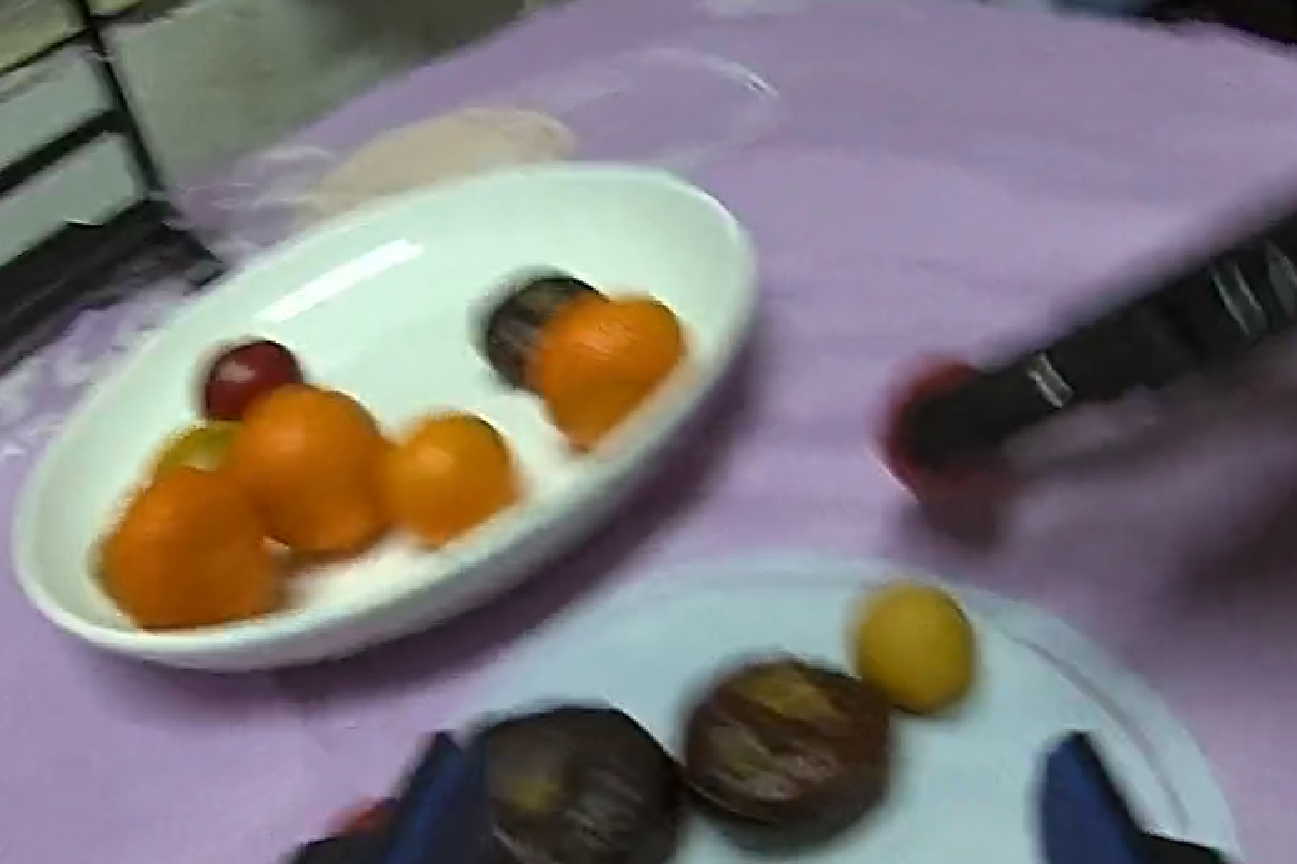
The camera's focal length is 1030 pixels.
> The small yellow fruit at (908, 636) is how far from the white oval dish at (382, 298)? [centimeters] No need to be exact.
28 cm
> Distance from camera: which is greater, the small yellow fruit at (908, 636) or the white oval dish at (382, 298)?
the white oval dish
